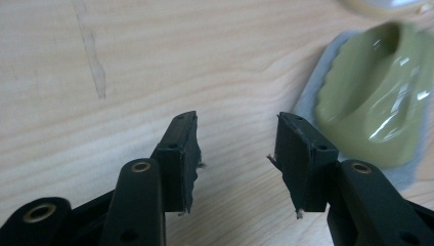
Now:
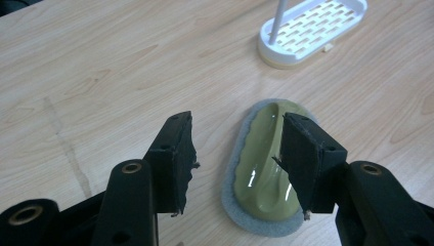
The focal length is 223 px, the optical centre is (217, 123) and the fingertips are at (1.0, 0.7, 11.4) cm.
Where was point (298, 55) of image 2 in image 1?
[395, 0]
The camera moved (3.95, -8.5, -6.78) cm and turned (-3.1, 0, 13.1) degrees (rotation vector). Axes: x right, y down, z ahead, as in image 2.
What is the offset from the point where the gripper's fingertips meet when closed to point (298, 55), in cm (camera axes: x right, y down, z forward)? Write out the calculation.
Match in image 1: (395, 0)
Lens distortion: small
Without the rotation = (395, 0) rotated by (3.1, 0, -13.1) degrees = (367, -55)
Shift in y = -55 - 55 = -110 px
Pixels from centre = -55 - 123 = -178 px
Depth = (focal length * move down - pixels from centre * move ahead) / shift = (223 * (-8.5) - (-178) * (-6.78)) / (-110) = (-1895.5 - 1206.84) / (-110) = -3102.34 / (-110) = 28.2 cm
Right of the camera = (x - centre x) * depth / focal length = (298 - 217) * 28.2 / 223 = 10.2 cm
Down from the camera = (y - centre y) * depth / focal length = (55 - 123) * 28.2 / 223 = -8.6 cm
Offset = (right, down, depth) - fingertips = (10.2, -8.6, 28.2) - (1.0, 0.7, 11.4) = (9.2, -9.3, 16.8) cm
Between the fingers? no
